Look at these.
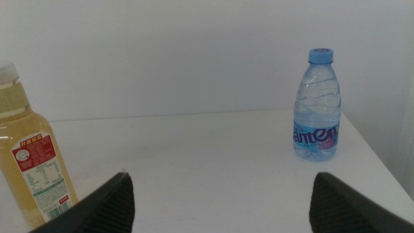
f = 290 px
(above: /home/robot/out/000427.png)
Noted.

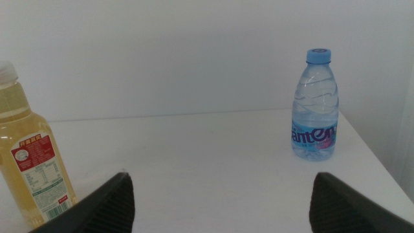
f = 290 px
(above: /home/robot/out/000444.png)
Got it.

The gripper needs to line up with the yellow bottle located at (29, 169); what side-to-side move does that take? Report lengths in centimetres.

left 19.4cm

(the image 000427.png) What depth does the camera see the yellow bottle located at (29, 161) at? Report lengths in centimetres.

30.7cm

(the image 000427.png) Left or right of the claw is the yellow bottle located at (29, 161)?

left

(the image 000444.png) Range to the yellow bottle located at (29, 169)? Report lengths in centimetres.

31.1cm

